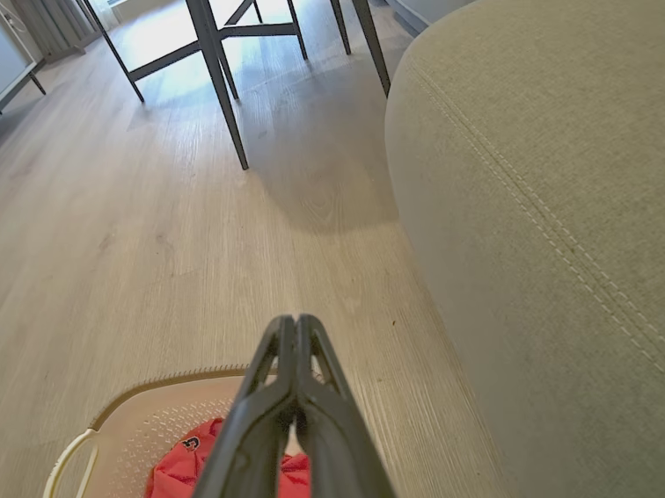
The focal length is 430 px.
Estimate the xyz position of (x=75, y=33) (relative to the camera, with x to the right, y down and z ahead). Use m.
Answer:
(-1.618, -1.363, 2.583)

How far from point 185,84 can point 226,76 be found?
1.255ft

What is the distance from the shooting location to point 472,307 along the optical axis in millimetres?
362

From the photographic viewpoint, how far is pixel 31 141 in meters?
1.824

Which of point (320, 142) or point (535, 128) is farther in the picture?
point (320, 142)

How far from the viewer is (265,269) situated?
2.617 ft

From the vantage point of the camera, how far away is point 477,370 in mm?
382

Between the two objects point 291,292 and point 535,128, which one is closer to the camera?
point 535,128

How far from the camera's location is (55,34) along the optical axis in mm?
2545

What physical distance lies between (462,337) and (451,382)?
0.171 meters

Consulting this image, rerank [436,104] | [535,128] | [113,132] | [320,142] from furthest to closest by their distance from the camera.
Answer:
[113,132] → [320,142] → [436,104] → [535,128]

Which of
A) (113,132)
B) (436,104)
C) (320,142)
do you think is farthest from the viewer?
(113,132)

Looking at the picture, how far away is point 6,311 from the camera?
95.3 centimetres

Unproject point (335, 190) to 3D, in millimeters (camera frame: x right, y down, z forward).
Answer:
(5, -123, 910)

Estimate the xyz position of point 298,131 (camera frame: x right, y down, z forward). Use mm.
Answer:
(-91, -311, 1143)

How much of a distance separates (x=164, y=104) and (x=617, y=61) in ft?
5.322

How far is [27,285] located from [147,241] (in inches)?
13.34

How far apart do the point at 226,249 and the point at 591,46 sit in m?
0.698

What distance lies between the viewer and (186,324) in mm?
751

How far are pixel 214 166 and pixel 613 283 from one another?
1.053 meters

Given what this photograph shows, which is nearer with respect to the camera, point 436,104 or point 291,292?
point 436,104

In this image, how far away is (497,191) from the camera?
31.7 cm

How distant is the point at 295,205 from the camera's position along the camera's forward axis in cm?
91.6
